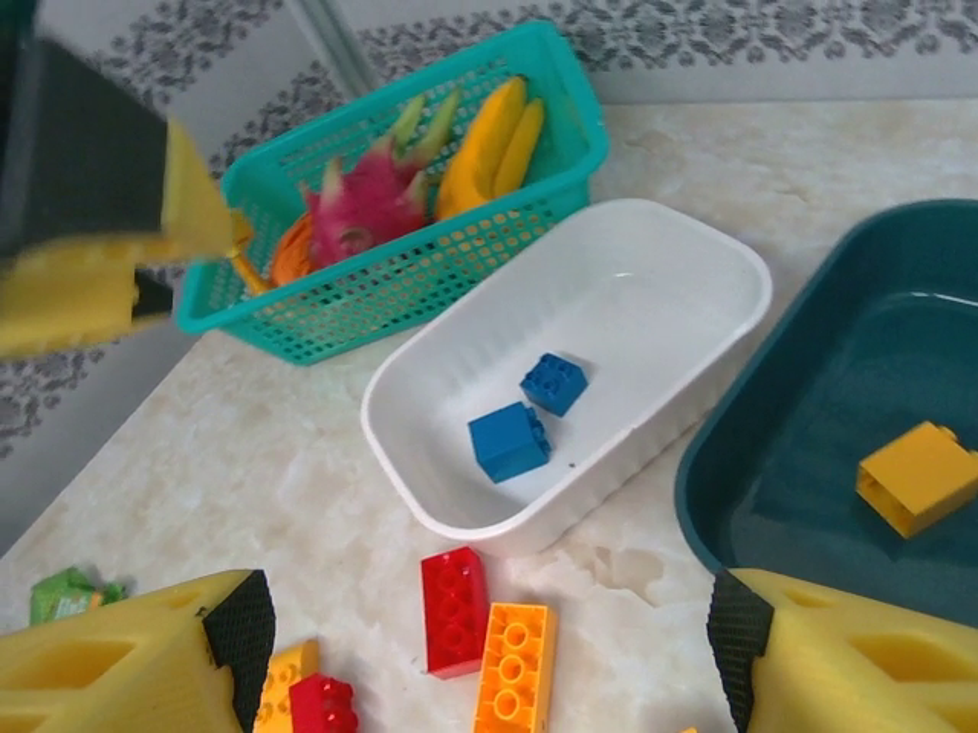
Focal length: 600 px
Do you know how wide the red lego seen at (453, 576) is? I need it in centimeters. 3.6 cm
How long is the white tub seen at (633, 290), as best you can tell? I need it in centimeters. 24.4 cm
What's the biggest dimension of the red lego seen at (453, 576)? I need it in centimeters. 6.6 cm
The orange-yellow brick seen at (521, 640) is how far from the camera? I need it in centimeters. 31.6 cm
